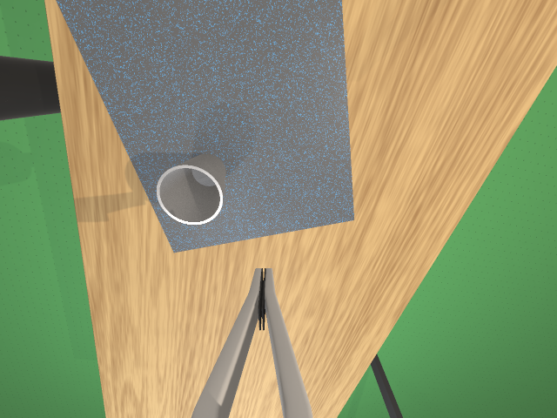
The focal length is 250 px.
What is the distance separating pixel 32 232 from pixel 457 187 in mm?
1715

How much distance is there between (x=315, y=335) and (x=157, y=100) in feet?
1.57

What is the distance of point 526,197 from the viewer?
4.064 feet

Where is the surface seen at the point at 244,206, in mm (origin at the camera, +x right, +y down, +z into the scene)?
(-48, -3, 356)

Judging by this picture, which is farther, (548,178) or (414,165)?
(548,178)

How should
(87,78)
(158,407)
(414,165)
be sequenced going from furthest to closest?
1. (158,407)
2. (414,165)
3. (87,78)

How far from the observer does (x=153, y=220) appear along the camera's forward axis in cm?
36.2

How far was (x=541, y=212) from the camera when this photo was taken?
4.203ft

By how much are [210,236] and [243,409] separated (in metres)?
0.50

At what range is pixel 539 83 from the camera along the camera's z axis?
0.981ft

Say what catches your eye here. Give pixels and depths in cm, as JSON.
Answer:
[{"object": "cup", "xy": [193, 190], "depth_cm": 31.5}]

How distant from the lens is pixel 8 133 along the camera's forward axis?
3.328 ft

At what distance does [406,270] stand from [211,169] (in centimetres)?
36.3

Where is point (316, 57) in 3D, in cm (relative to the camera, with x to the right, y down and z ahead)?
(4.2, -17.0, 27.7)

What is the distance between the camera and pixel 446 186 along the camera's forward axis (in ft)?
1.17

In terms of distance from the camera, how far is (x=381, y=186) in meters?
0.35

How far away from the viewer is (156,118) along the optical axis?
299 millimetres

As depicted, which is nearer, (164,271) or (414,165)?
(414,165)
